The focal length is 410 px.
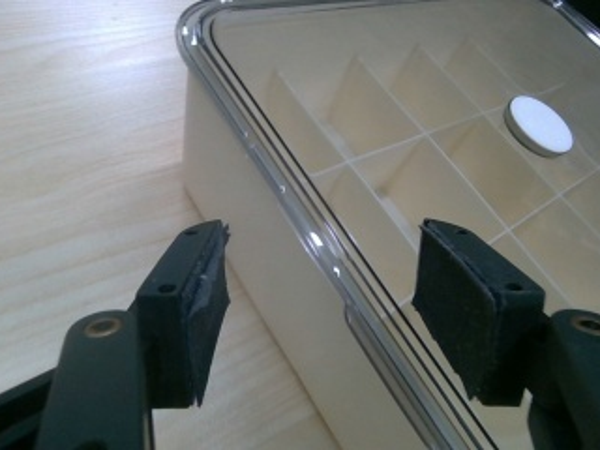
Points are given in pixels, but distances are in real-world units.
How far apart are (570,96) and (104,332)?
325 millimetres

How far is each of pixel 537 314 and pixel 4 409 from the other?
0.086 m

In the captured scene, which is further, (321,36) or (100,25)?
(100,25)

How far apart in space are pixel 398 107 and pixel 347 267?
0.443 feet

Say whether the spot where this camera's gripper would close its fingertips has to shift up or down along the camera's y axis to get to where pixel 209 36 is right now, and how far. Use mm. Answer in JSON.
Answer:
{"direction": "up", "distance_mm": 78}

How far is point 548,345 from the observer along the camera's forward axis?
68mm

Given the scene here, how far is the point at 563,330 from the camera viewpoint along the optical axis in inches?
2.61

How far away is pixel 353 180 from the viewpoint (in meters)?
0.186

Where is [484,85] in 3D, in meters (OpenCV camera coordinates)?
(0.130, -0.099, 0.292)

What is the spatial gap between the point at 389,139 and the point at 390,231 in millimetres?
74

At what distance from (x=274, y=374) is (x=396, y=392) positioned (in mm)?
80

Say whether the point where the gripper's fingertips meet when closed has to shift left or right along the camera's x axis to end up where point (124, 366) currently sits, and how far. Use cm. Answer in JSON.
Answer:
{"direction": "left", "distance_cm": 3.0}

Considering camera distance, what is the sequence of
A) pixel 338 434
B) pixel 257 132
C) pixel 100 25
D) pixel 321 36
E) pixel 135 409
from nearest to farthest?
1. pixel 135 409
2. pixel 257 132
3. pixel 338 434
4. pixel 321 36
5. pixel 100 25

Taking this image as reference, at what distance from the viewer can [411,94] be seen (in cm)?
27.5

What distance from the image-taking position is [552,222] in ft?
0.751

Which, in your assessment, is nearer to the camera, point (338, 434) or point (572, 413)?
point (572, 413)

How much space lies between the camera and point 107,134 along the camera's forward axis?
0.212m

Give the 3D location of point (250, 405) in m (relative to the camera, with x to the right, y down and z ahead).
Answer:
(-0.021, 0.076, 0.169)

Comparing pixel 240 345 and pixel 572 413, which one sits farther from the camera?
pixel 240 345

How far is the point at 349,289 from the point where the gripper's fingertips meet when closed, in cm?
1.5

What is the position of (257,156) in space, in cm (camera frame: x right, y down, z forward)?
(-1.4, -2.2, 13.1)

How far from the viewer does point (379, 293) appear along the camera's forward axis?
0.117 m

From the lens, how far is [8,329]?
15.2 cm

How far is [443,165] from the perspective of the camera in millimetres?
213

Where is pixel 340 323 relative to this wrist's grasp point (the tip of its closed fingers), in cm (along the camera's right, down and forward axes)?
(0.8, 2.4, 1.6)

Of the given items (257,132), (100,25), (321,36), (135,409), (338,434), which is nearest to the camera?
(135,409)
